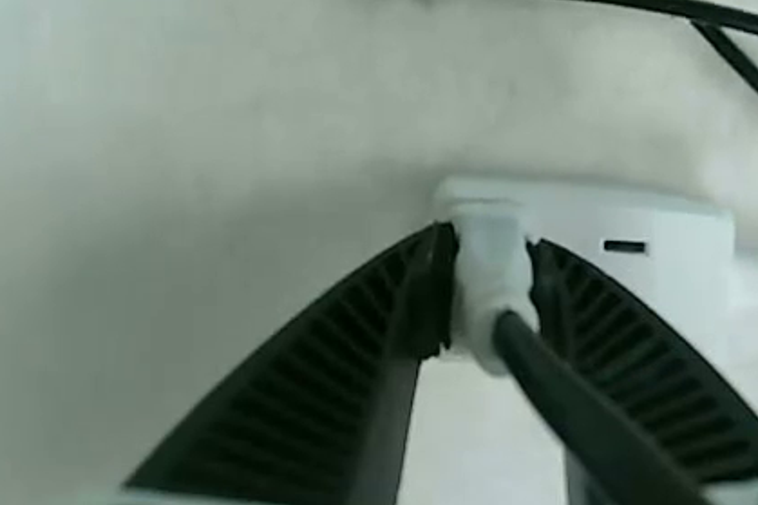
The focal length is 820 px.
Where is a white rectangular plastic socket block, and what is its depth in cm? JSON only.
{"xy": [630, 243], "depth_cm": 15.8}
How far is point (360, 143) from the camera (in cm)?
16.1
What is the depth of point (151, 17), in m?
0.157
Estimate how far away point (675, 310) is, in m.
0.157
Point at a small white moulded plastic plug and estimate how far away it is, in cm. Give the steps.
Location: (487, 303)
Endpoints: (454, 290), (530, 288)
Size in pixels = sqrt((530 - 454)^2 + (290 - 288)^2) = 76 px
Real size: about 1.2 cm
Depth = focal length * real size / size in pixels = 820 * 1.2 / 76 = 12.9 cm
